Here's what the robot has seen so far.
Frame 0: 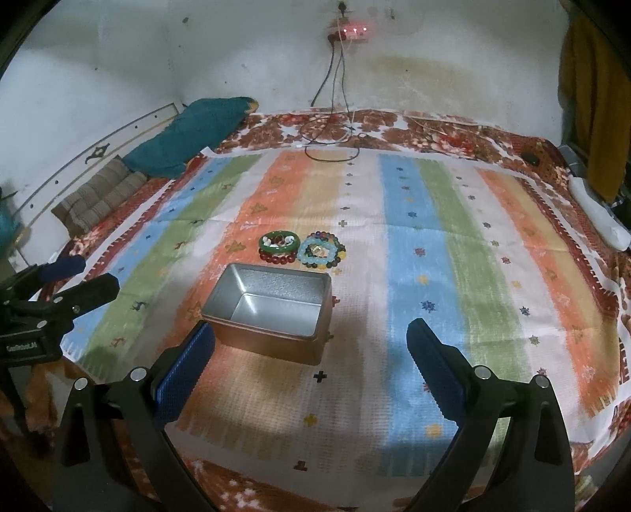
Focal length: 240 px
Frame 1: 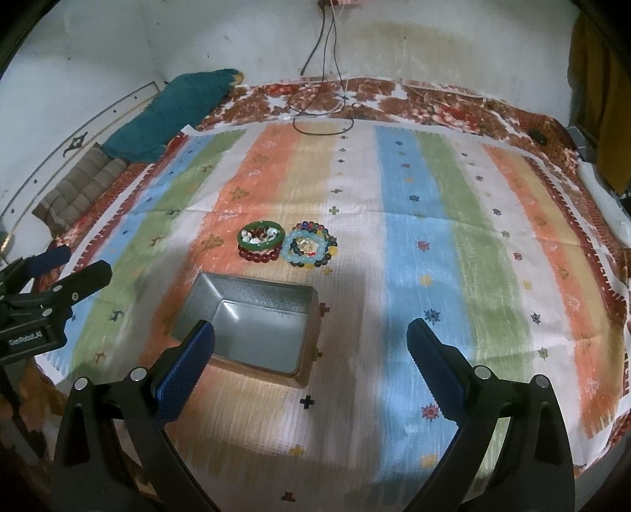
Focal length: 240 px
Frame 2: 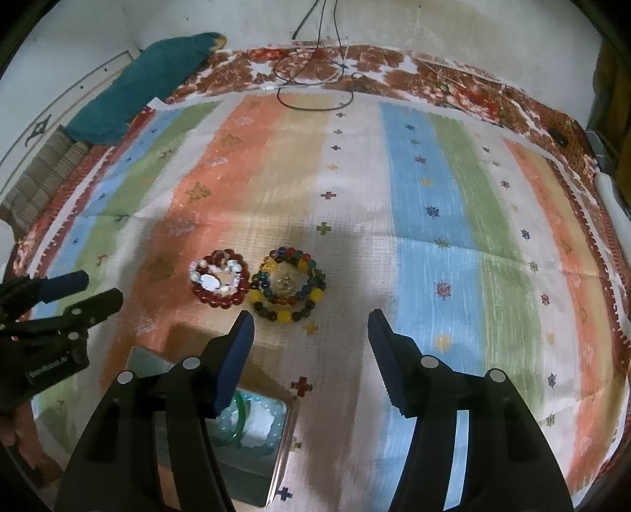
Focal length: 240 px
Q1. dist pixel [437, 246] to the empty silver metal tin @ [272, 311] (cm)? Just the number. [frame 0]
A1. 30.4

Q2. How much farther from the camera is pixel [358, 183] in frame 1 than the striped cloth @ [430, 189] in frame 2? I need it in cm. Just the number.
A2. 12.3

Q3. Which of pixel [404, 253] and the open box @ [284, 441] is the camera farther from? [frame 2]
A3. pixel [404, 253]

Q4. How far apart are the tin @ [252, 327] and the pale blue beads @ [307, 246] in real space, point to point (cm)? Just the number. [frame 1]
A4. 14.2

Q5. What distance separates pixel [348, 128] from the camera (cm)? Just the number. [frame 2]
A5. 39.7

